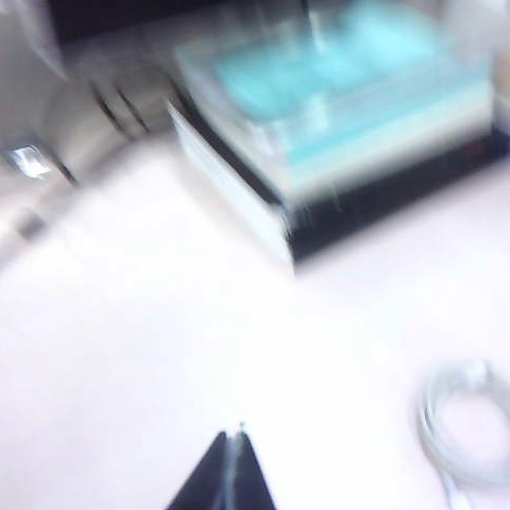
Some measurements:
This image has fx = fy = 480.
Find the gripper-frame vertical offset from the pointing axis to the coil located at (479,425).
Down by 0.177 m
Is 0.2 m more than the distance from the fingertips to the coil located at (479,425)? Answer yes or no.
No
